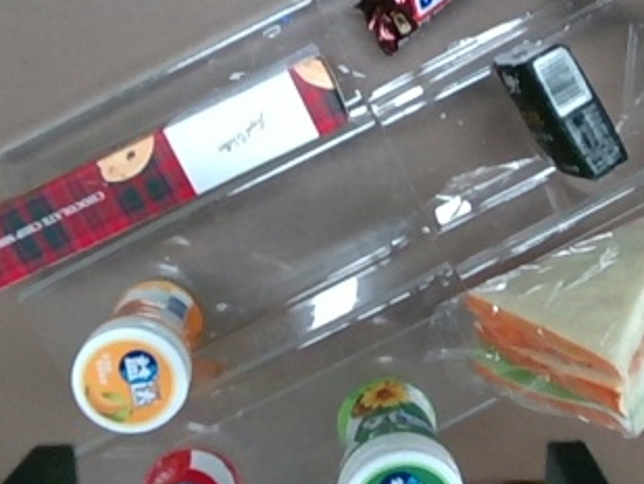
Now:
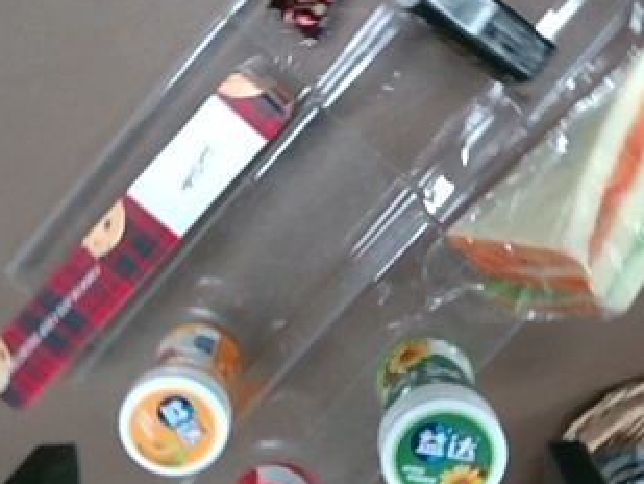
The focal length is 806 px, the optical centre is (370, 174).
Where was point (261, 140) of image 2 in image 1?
[314, 133]
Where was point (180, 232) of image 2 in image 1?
[198, 190]
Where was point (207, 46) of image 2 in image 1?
[281, 18]
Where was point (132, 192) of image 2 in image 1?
[168, 133]
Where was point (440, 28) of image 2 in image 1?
[529, 97]
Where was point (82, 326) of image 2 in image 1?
[62, 244]
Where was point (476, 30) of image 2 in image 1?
[564, 113]
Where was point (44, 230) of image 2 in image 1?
[41, 130]
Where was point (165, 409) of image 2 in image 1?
[129, 362]
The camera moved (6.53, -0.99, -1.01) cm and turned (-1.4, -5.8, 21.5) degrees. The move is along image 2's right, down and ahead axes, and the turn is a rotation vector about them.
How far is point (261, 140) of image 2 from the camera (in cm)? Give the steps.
In image 1: (314, 133)
Lens distortion: small
Without the rotation = (314, 133) rotated by (1.4, 5.8, -21.5) degrees = (379, 122)
Parallax in x = 379 - 261 = 118 px
Pixels from centre = 379 - 370 = 9 px
Depth = (focal length × move right - pixels from centre × move ahead) / parallax = (806 × 6.53 - 9 × (-1.01)) / 118 = (5263.18 - (-9.09)) / 118 = 5272.27 / 118 = 44.7 cm
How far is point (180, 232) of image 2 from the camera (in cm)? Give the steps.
In image 1: (198, 190)
Lens distortion: small
Without the rotation = (198, 190) rotated by (1.4, 5.8, -21.5) degrees = (294, 217)
Parallax in x = 294 - 180 = 114 px
Pixels from centre = 294 - 370 = -76 px
Depth = (focal length × move right - pixels from centre × move ahead) / parallax = (806 × 6.53 - (-76) × (-1.01)) / 114 = (5263.18 - 76.76) / 114 = 5186.42 / 114 = 45.5 cm
